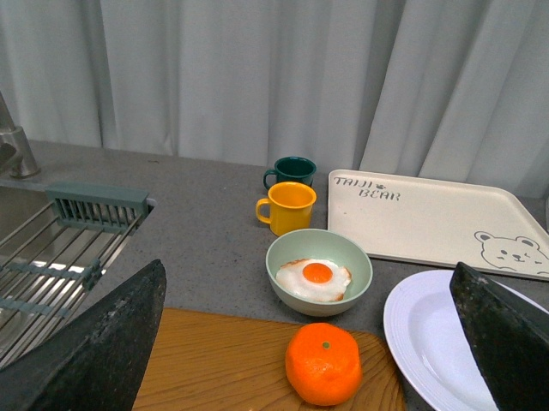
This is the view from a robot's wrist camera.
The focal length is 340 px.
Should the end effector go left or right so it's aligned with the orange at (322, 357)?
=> I'm going with right.
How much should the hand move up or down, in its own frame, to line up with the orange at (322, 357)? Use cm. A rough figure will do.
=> Go 21 centimeters down.
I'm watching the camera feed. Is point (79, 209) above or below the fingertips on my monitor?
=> In the photo, point (79, 209) is above the fingertips.
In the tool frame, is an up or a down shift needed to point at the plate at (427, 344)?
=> It's down in the gripper's frame.
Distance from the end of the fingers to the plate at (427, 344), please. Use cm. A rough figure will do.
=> Looks like 37 centimeters.
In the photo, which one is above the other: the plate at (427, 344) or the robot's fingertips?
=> In the photo, the robot's fingertips are above the plate at (427, 344).
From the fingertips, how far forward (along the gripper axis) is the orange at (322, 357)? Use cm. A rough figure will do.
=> The orange at (322, 357): 12 centimeters.
